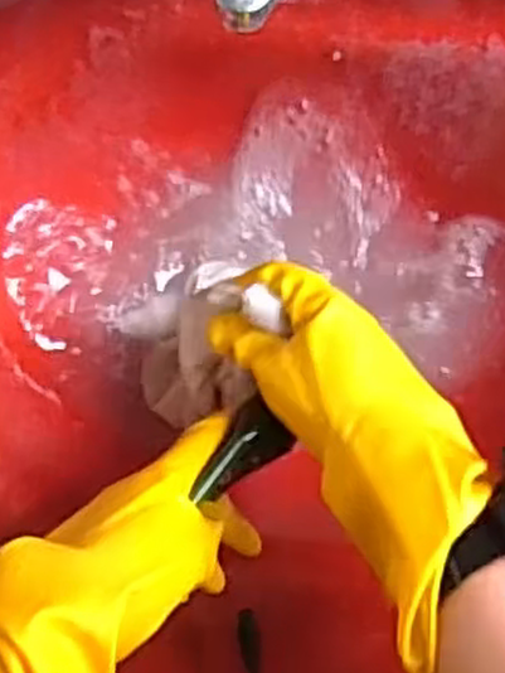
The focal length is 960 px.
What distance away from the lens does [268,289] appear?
51.6cm

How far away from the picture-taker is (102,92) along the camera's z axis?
0.61 m

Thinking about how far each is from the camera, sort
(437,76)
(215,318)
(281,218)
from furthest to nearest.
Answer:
(281,218) → (437,76) → (215,318)

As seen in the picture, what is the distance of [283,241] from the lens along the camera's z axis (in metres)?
0.66

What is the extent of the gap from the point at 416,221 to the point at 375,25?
13.6cm

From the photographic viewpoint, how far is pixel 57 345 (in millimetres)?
623

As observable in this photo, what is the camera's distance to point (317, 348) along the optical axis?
478 mm

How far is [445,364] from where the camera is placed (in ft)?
2.08

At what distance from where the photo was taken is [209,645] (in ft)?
1.81

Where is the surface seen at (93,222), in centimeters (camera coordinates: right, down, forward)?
(-10.7, -7.7, 64.3)

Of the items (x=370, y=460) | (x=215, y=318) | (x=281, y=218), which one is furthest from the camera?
(x=281, y=218)

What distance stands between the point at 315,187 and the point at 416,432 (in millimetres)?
255

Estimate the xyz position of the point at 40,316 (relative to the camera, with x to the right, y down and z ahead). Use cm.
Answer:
(-13.9, -1.3, 62.4)

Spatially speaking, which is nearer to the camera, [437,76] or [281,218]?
[437,76]

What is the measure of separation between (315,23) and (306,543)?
0.32 m

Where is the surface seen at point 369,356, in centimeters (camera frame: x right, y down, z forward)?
(5.7, 1.0, 47.4)

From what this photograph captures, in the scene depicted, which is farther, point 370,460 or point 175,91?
point 175,91

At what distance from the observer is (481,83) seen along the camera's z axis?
592 mm

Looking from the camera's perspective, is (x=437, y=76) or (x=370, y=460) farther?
(x=437, y=76)

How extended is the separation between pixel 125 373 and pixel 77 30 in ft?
0.72

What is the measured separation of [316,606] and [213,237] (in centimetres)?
25.1

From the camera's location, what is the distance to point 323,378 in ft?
1.54

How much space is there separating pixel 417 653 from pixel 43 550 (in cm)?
17.1
